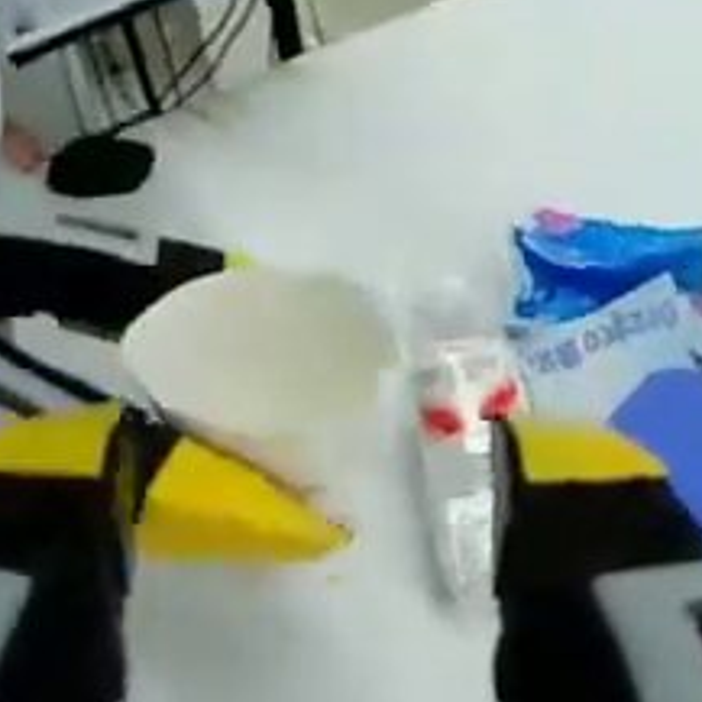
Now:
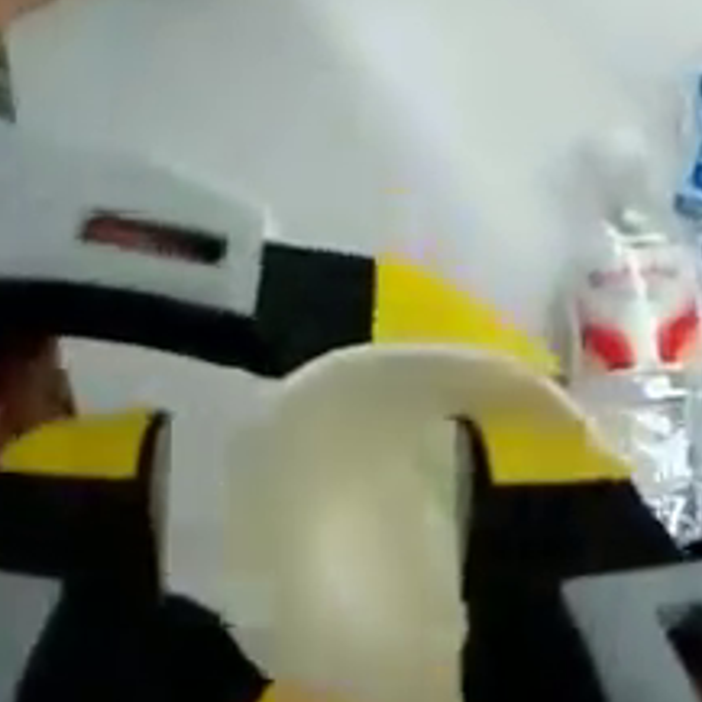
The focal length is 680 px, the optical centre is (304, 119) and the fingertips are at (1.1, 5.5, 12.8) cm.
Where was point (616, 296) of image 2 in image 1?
[444, 383]
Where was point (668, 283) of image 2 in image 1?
[487, 369]
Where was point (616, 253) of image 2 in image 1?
[441, 354]
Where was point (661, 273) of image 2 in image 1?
[480, 363]
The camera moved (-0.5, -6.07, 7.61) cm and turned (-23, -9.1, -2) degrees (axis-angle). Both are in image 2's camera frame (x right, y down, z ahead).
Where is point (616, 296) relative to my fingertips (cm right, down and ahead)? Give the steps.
Match in image 1: (444, 383)
Lens distortion: significant, but it mostly cancels in the depth
Without the rotation = (444, 383) rotated by (23, 9.1, 2) degrees = (544, 109)
Parallax in y = 109 - 296 = -187 px
Pixels from centre = 109 - 119 = -10 px
Depth = (focal length * move down - pixels from centre * move ahead) / parallax = (680 * (-6.07) - (-10) * 7.61) / (-187) = (-4127.6 - (-76.1)) / (-187) = -4051.5 / (-187) = 21.7 cm
Right of the camera: about 11.0 cm
Down from the camera: about 6.3 cm
Offset = (right, down, depth) - fingertips = (11.0, 6.3, 21.7) - (1.1, 5.5, 12.8) = (9.9, 0.8, 8.9) cm
Is that point where the fingertips would close? no
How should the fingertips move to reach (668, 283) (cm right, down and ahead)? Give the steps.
Match in image 1: (487, 369)
Lens distortion: significant, but it mostly cancels in the depth
Without the rotation = (487, 369) rotated by (23, 9.1, 2) degrees = (590, 99)
Parallax in y = 99 - 283 = -184 px
Pixels from centre = 99 - 119 = -20 px
Depth = (focal length * move down - pixels from centre * move ahead) / parallax = (680 * (-6.07) - (-20) * 7.61) / (-184) = (-4127.6 - (-152.2)) / (-184) = -3975.4 / (-184) = 21.6 cm
Right of the camera: about 13.1 cm
Down from the camera: about 5.9 cm
Offset = (right, down, depth) - fingertips = (13.1, 5.9, 21.6) - (1.1, 5.5, 12.8) = (12.0, 0.4, 8.8) cm
Is that point where the fingertips would close? no
